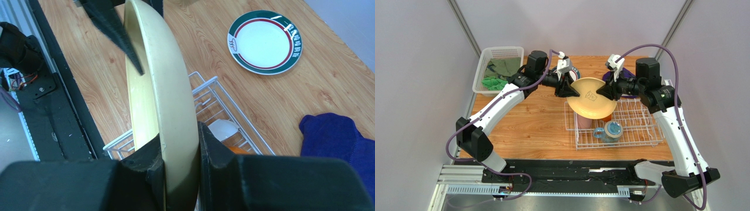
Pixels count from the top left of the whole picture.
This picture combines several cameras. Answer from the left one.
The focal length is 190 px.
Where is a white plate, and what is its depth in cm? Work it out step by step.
Position in the image: (264, 41)
Opposite edges: (231, 25), (298, 59)
Span in pixels = sqrt((298 - 231)^2 + (59 - 25)^2) = 75 px
Real span: about 20.3 cm
Depth = focal length * real span / span in pixels = 190 * 20.3 / 75 = 51.4 cm
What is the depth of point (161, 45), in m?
0.10
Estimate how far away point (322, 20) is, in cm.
54.7
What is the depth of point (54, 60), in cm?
54.8
